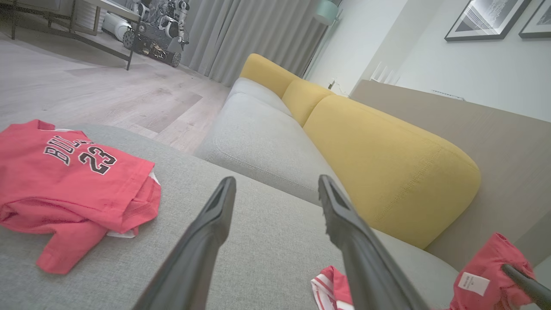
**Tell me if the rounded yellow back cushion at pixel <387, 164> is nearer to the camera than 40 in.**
Yes.

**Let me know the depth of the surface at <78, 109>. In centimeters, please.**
98 cm, roughly.

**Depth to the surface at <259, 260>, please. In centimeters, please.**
Close to 27 cm.

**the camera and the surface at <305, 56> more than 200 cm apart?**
Yes.

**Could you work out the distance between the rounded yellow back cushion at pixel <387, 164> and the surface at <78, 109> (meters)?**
Just about 1.41 m.

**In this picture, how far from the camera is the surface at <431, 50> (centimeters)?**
Close to 153 cm.

